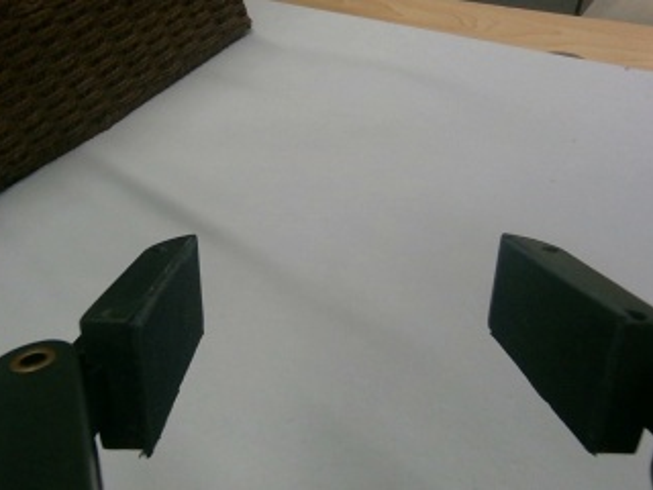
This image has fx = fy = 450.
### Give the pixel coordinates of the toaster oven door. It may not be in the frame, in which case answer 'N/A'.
N/A

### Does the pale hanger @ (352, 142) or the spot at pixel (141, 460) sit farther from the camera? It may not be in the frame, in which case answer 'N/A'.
N/A

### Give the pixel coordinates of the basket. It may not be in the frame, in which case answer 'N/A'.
(27, 92)

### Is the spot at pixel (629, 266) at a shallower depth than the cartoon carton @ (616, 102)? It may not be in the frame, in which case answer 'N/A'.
N/A

